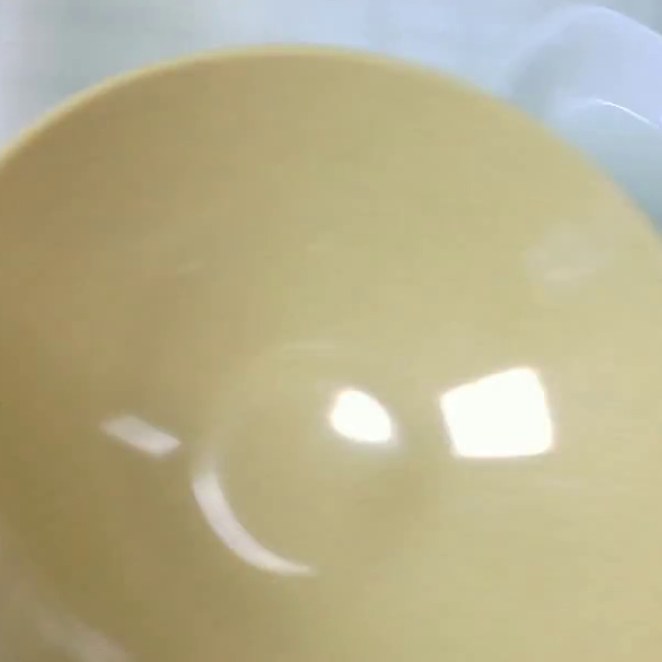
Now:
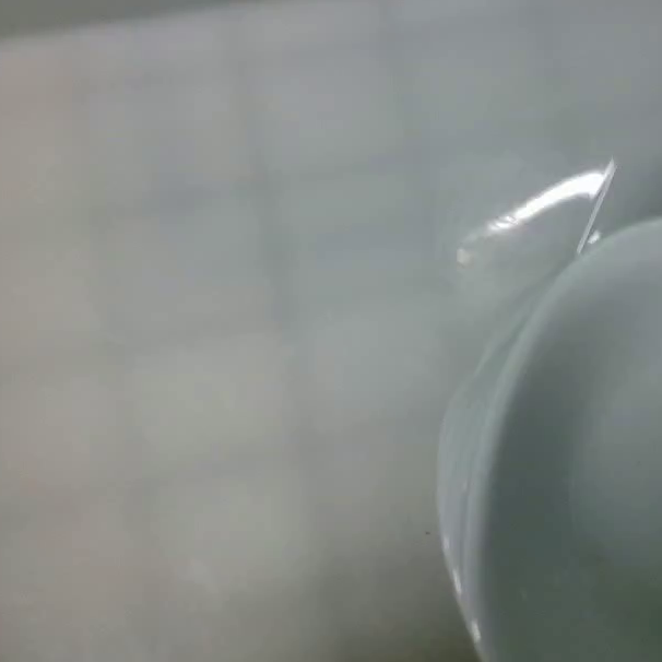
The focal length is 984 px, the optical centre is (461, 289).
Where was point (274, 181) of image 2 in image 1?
[386, 9]
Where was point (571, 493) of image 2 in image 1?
[548, 125]
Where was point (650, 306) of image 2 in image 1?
[603, 58]
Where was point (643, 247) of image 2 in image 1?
[607, 25]
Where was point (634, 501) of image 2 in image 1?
[576, 145]
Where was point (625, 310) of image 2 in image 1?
[591, 55]
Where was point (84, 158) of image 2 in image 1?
out of view
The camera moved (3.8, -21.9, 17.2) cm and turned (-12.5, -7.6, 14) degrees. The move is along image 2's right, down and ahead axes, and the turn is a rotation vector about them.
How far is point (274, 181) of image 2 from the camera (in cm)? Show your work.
Match in image 1: (386, 9)
Lens distortion: small
Corrected for the turn = (386, 9) rotated by (12.5, 7.6, -14) degrees = (416, -225)
Parallax in y = -225 − 181 = -406 px
Pixels from centre = -225 − 289 = -514 px
Depth = (focal length × move down − pixels from centre × move ahead) / parallax = (984 × (-21.9) − (-514) × 17.2) / (-406) = (-21549.6 − (-8840.8)) / (-406) = -12708.8 / (-406) = 31.3 cm
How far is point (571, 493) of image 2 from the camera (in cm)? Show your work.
Match in image 1: (548, 125)
Lens distortion: small
Corrected for the turn = (548, 125) rotated by (12.5, 7.6, -14) degrees = (617, -146)
Parallax in y = -146 − 493 = -639 px
Pixels from centre = -146 − 289 = -435 px
Depth = (focal length × move down − pixels from centre × move ahead) / parallax = (984 × (-21.9) − (-435) × 17.2) / (-639) = (-21549.6 − (-7482)) / (-639) = -14067.6 / (-639) = 22.0 cm
